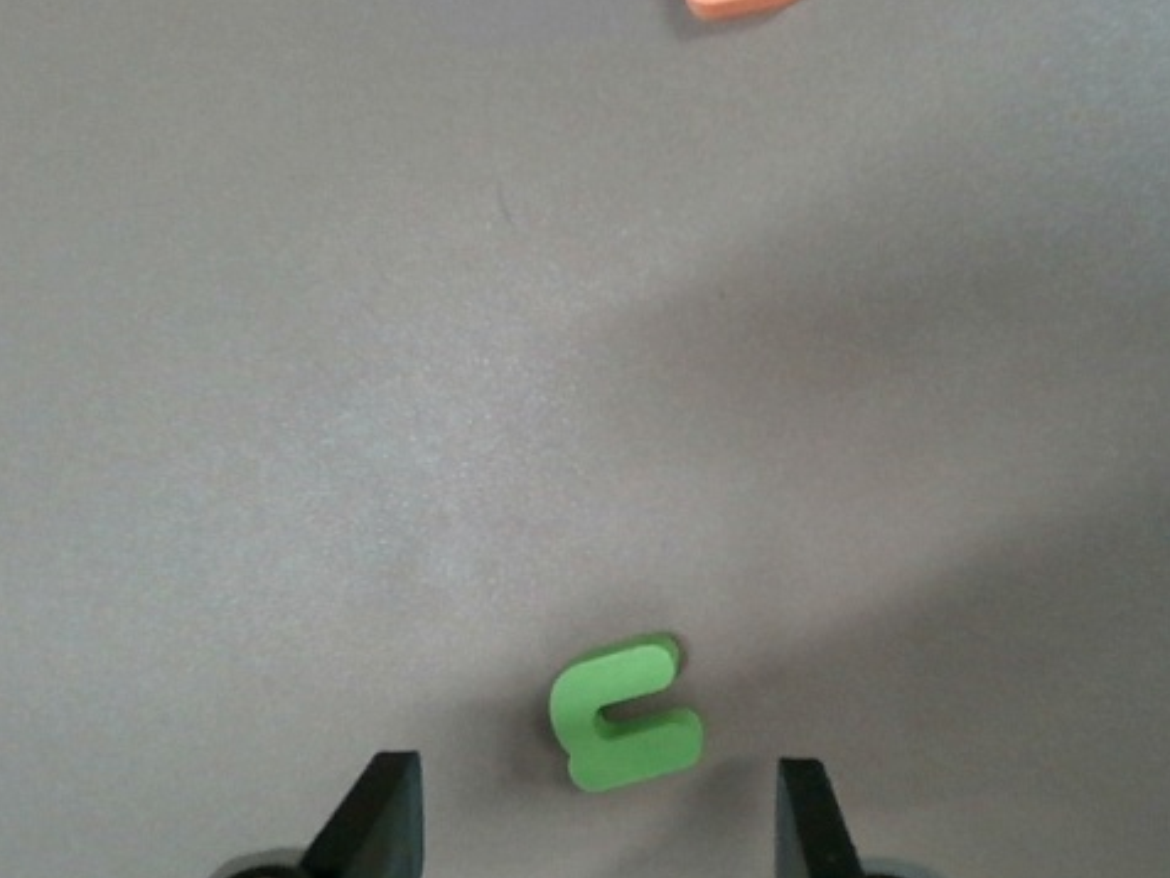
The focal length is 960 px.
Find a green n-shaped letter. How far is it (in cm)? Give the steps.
Pixel: (613, 753)
Edge pixels: (605, 647), (642, 777)
Apparent span = sqrt((642 - 605)^2 + (777 - 647)^2) = 135 px
Real span: about 2.4 cm
Depth = focal length * real span / apparent span = 960 * 2.4 / 135 = 17.1 cm
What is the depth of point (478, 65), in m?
0.166
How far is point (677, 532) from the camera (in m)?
0.169
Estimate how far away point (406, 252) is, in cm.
17.0
